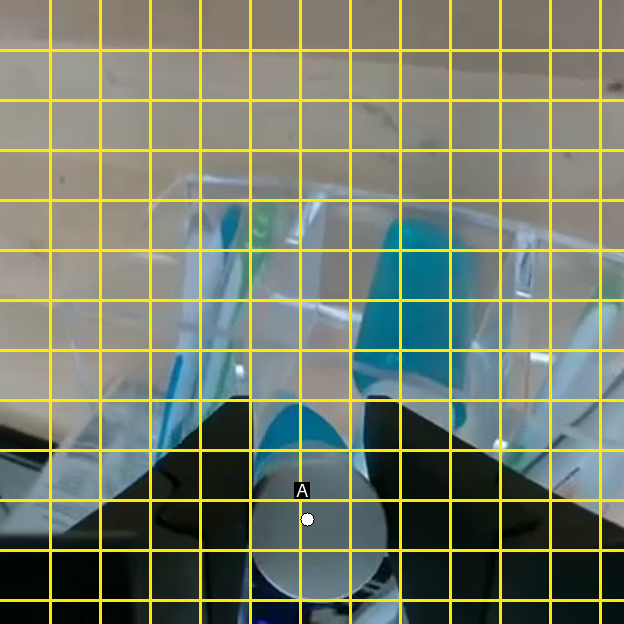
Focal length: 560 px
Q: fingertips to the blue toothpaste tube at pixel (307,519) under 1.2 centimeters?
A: no
